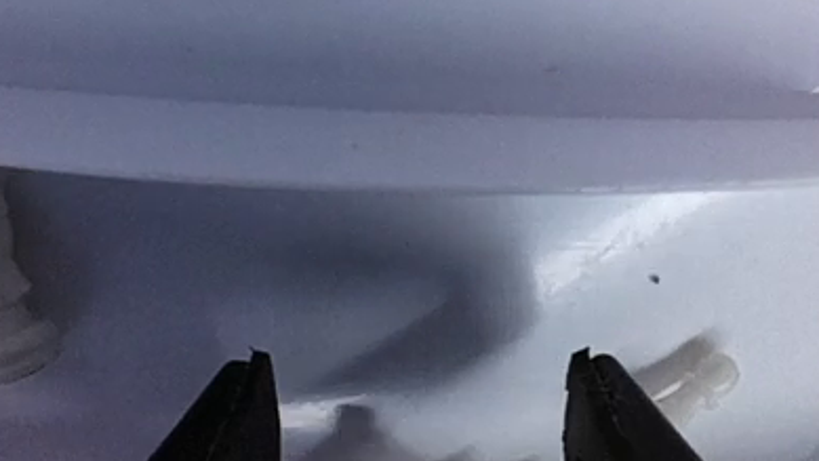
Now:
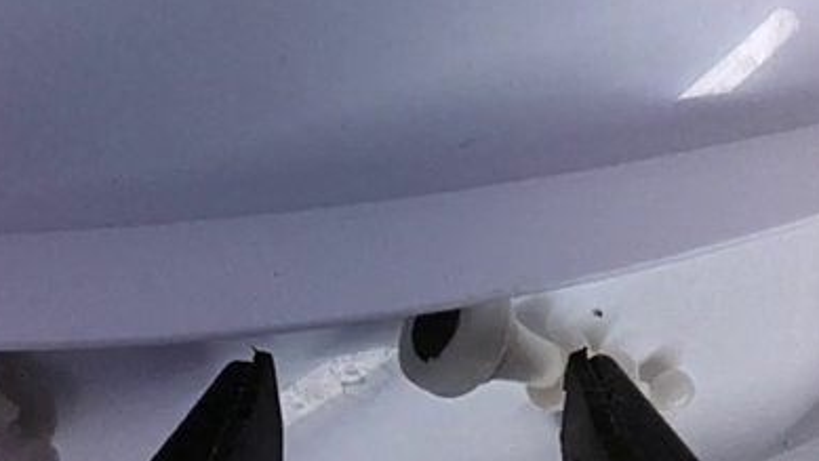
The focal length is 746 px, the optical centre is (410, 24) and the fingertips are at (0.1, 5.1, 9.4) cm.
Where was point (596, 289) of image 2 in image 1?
[656, 252]
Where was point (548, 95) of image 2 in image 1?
[632, 36]
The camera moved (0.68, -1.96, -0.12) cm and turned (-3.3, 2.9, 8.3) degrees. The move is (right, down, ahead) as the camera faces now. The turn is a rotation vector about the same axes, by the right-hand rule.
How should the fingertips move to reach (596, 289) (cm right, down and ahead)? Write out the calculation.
In image 1: (656, 252)
Lens distortion: significant, but it mostly cancels in the depth
Without the rotation = (656, 252) rotated by (3.3, -2.9, -8.3) degrees = (638, 169)
Shift in y = 169 - 289 = -120 px
Pixels from centre = 169 - 24 = 145 px
Depth = (focal length * move down - pixels from centre * move ahead) / shift = (746 * (-1.96) - 145 * (-0.12)) / (-120) = (-1462.16 - (-17.4)) / (-120) = -1444.76 / (-120) = 12.0 cm
Right of the camera: about 3.2 cm
Down from the camera: about 4.6 cm
Offset = (right, down, depth) - fingertips = (3.2, 4.6, 12.0) - (0.1, 5.1, 9.4) = (3.1, -0.5, 2.6) cm
Between the fingers? no
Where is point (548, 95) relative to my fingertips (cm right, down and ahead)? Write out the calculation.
In image 1: (632, 36)
Lens distortion: small
Without the rotation = (632, 36) rotated by (3.3, -2.9, -8.3) degrees = (588, -36)
Shift in y = -36 - 95 = -131 px
Pixels from centre = -36 - 24 = -60 px
Depth = (focal length * move down - pixels from centre * move ahead) / shift = (746 * (-1.96) - (-60) * (-0.12)) / (-131) = (-1462.16 - 7.2) / (-131) = -1469.36 / (-131) = 11.2 cm
Right of the camera = (x - centre x) * depth / focal length = (548 - 410) * 11.2 / 746 = 2.1 cm
Down from the camera = (y - centre y) * depth / focal length = (95 - 24) * 11.2 / 746 = 1.1 cm
Offset = (right, down, depth) - fingertips = (2.1, 1.1, 11.2) - (0.1, 5.1, 9.4) = (2.0, -4.0, 1.8) cm
Between the fingers? no
